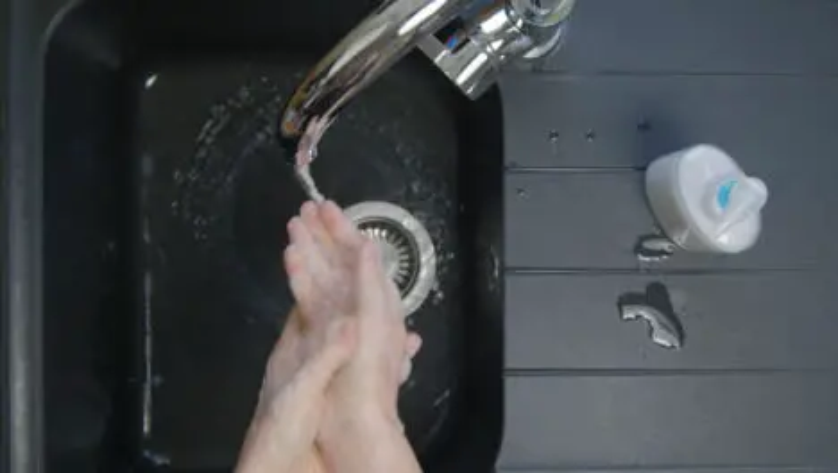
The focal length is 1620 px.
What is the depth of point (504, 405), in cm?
143.6
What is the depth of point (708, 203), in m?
1.368
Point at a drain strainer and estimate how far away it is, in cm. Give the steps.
Location: (400, 248)
Opposite edges: (371, 203), (427, 296)
Size in the image = √((427 − 371)² + (296 − 203)²) = 109 px
Physical size ≈ 10.2 cm
Depth = focal length × physical size ÷ size in the image = 1620 × 10.2 ÷ 109 = 151.6 cm
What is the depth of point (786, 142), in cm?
146.2
